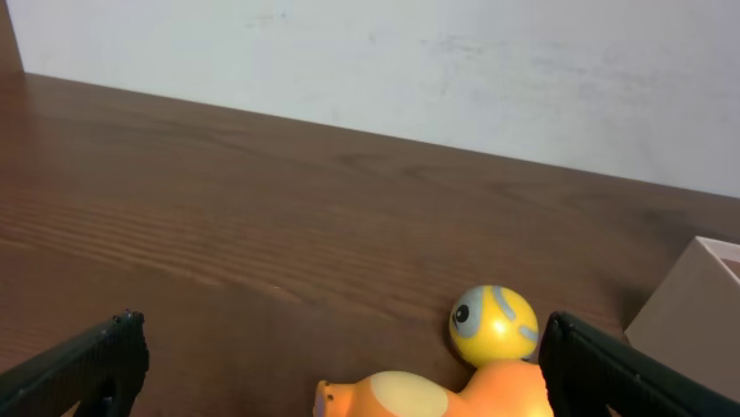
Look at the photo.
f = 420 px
**A vertical line starts at the photo's centre and slides sideways. To reach a side edge without ever crossing the orange toy, which way should it slide, right or left?**
left

**Would the ball survive a crop that discards the left half of the image?**
yes

**Which side of the orange toy do I put my fingers on to slide it closer to the gripper, left or right, in the camera view?**
right

**Imagine arms parked at each side of the frame. Which arm, right or left, would need to stretch more to reach the ball?**
left

**If a scanner read this picture from top to bottom, which of the orange toy or the ball would get scanned first?**
the ball

